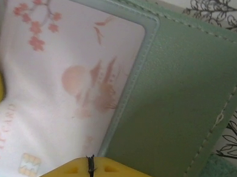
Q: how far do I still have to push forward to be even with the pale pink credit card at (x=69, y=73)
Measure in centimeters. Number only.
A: 2.0
